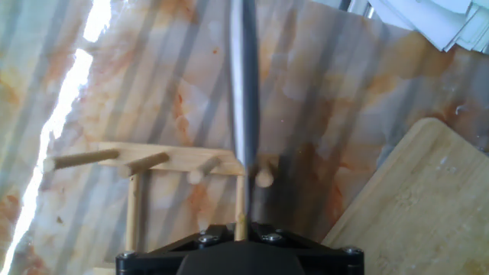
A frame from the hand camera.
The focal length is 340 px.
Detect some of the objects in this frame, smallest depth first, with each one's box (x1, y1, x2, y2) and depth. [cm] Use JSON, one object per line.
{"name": "wooden cutting board", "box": [322, 118, 489, 275], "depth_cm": 28.6}
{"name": "white paper", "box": [457, 8, 489, 50], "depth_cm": 29.5}
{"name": "white paper", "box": [383, 0, 465, 50], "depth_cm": 29.6}
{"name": "wooden peg rack", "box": [44, 142, 279, 274], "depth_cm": 31.2}

